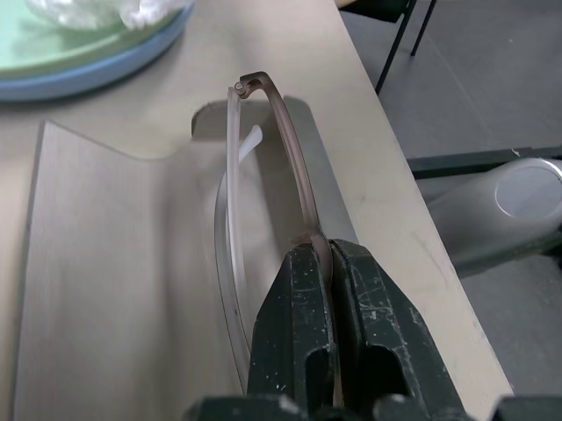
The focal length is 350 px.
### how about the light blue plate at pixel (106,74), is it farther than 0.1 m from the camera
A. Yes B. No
A.

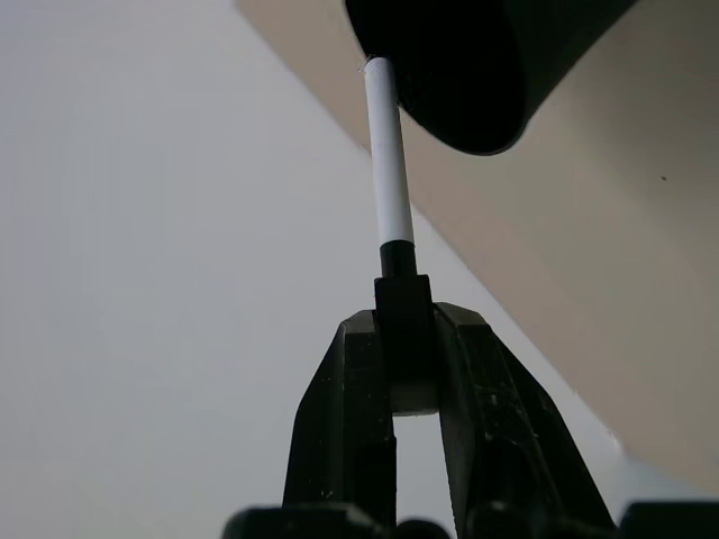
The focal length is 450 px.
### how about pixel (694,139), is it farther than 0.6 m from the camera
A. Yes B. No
B.

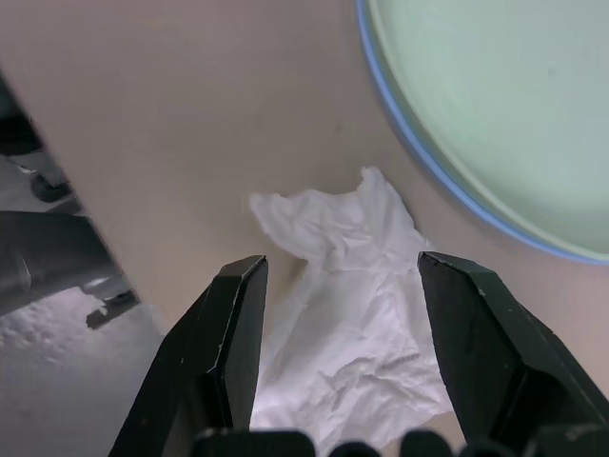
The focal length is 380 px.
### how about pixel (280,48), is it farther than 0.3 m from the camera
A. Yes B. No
B.

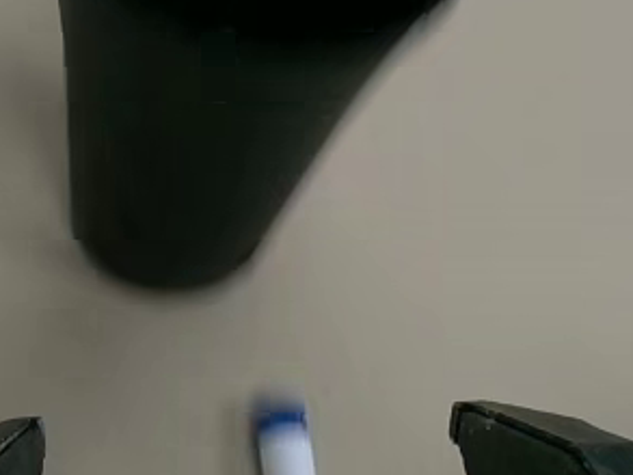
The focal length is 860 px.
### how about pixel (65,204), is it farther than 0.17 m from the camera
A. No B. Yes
B.

